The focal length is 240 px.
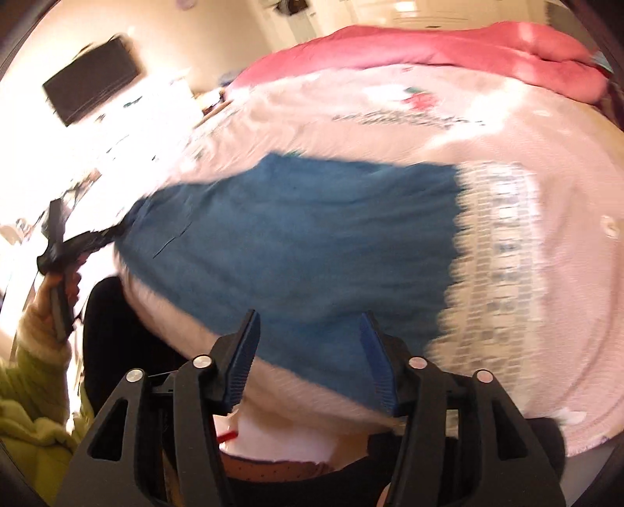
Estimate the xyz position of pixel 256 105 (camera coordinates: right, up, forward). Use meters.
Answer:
(-0.166, 0.468, 0.618)

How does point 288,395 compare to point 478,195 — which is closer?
point 478,195

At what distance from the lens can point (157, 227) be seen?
295 millimetres

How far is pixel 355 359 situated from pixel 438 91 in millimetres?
482

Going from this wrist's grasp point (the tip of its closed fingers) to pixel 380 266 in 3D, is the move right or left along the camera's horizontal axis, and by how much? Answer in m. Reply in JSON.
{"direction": "right", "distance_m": 0.049}

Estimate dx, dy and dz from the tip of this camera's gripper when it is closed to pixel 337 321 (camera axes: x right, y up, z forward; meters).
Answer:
(0.018, -0.008, 0.030)

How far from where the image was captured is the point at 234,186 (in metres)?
0.300

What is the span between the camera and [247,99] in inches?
28.90

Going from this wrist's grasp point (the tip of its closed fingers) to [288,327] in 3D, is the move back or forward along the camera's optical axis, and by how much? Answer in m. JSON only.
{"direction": "forward", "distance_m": 0.043}

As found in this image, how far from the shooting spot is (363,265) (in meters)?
0.170

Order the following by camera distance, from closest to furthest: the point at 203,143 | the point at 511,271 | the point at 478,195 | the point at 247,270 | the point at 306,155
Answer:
the point at 511,271
the point at 478,195
the point at 247,270
the point at 306,155
the point at 203,143

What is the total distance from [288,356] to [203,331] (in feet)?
0.357

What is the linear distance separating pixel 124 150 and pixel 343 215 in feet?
5.574

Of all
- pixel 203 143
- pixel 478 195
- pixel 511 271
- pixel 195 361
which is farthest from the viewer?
pixel 203 143

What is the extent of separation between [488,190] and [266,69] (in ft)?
3.290

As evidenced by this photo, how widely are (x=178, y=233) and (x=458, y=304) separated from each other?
1.050 feet

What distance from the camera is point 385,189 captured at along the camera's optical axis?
0.202m

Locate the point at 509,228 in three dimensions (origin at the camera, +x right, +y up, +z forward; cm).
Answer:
(14.1, 2.0, 12.4)

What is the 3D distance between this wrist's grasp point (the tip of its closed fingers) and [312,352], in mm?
43

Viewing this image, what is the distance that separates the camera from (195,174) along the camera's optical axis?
440 mm

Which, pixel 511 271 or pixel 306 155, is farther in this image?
pixel 306 155

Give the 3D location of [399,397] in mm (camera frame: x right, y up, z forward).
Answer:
(28, -44, 62)

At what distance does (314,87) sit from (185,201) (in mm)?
482

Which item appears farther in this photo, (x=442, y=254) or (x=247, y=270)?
(x=247, y=270)

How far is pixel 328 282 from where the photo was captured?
175 mm

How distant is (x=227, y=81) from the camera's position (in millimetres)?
1871

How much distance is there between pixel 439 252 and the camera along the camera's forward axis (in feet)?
0.476
